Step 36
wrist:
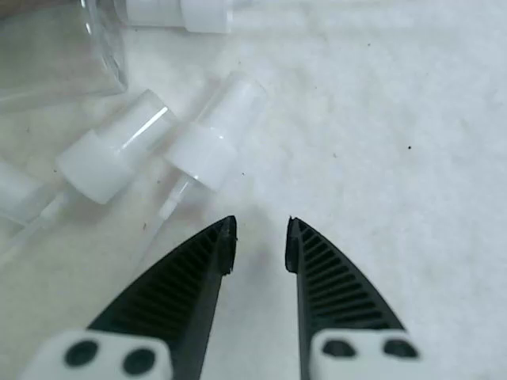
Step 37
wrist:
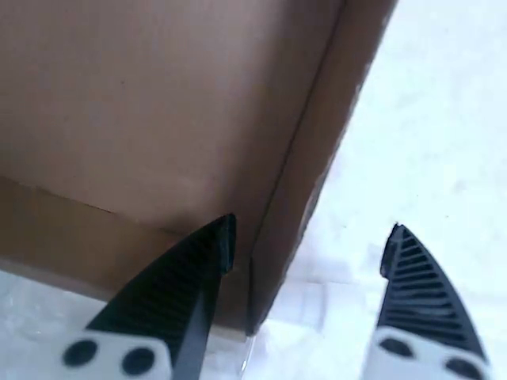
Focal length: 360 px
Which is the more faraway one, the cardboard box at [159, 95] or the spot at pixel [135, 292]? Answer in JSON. {"value": "cardboard box at [159, 95]"}
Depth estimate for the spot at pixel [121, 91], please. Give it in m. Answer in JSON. {"value_m": 0.144}
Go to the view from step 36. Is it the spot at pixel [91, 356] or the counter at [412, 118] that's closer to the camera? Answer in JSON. {"value": "spot at pixel [91, 356]"}
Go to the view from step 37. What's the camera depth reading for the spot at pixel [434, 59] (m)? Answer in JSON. {"value_m": 0.140}
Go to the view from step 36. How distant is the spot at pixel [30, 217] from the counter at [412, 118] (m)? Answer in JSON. {"value_m": 0.154}
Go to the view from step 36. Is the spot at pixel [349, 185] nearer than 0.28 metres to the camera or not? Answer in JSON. {"value": true}
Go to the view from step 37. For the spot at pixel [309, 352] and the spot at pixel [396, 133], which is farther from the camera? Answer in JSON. {"value": "spot at pixel [309, 352]"}
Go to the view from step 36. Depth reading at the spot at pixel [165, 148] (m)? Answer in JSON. {"value_m": 0.145}
